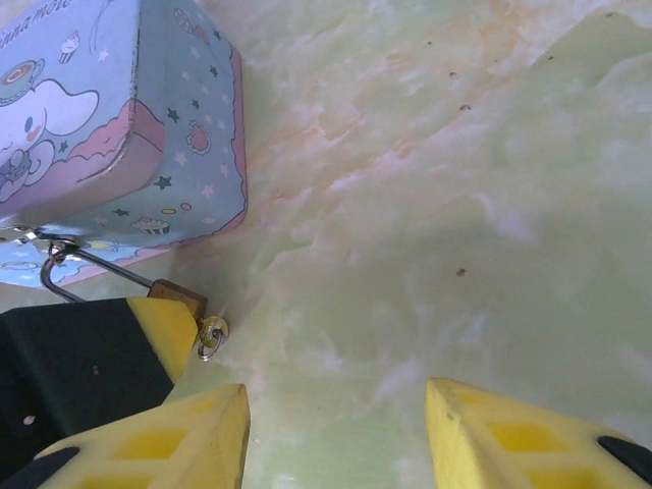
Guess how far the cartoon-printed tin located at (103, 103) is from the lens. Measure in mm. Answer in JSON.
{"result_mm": 155}
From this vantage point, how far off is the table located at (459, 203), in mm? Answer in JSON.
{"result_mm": 159}
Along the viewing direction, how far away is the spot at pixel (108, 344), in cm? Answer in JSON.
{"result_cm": 12.9}
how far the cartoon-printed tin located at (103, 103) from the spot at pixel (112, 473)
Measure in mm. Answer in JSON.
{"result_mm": 143}
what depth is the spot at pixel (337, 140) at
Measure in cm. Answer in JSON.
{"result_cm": 19.4}
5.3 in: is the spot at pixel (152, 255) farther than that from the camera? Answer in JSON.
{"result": true}
